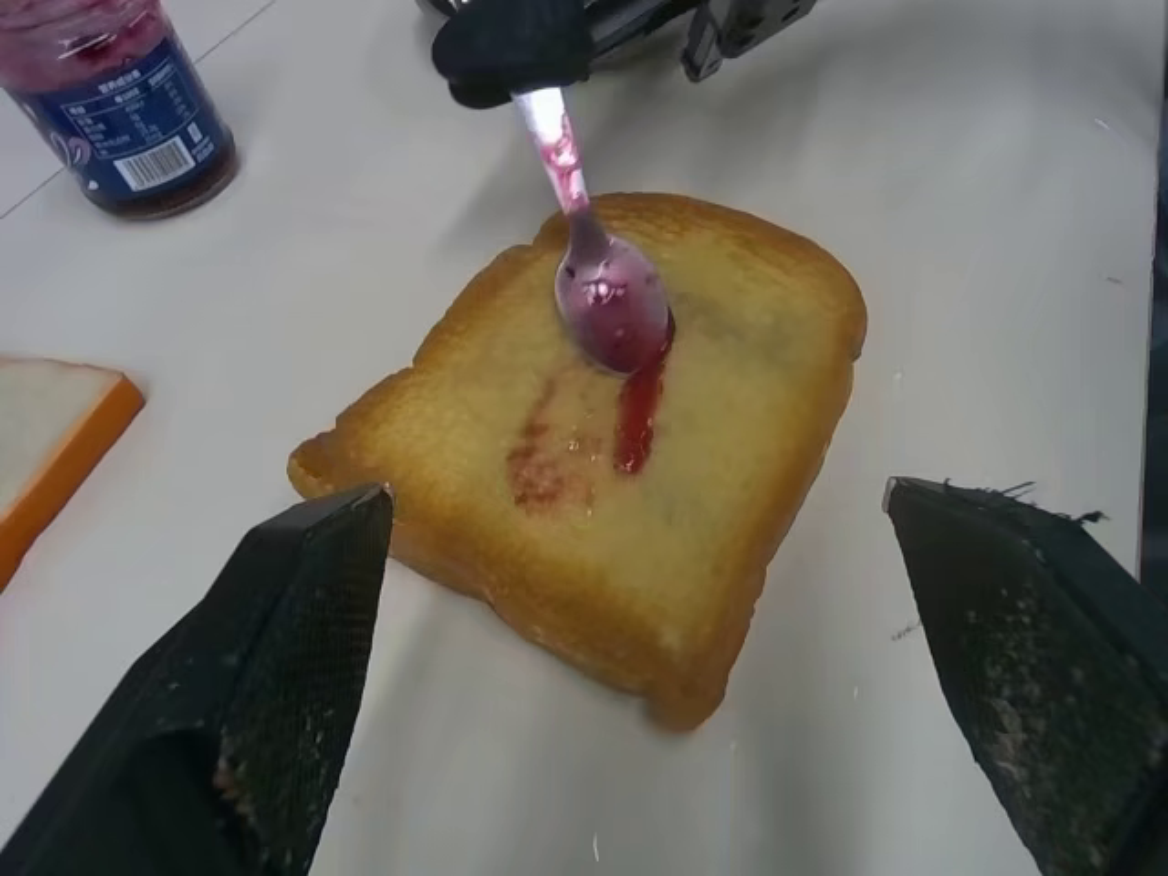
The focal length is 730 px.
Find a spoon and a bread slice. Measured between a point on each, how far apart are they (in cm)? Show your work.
Spoon: pixel (610, 291), depth ≈ 17.0 cm
Bread slice: pixel (630, 573), depth ≈ 15.4 cm
Difference across the image ≈ 6.3 cm
Depth difference = 17.0 - 15.4 = 1.6 cm
Total distance = √(difference across the image² + depth difference²) = √(6.3² + 1.6²) = 6.5 cm
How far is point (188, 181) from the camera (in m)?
0.26
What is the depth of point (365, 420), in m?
0.18
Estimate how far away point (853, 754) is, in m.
0.15
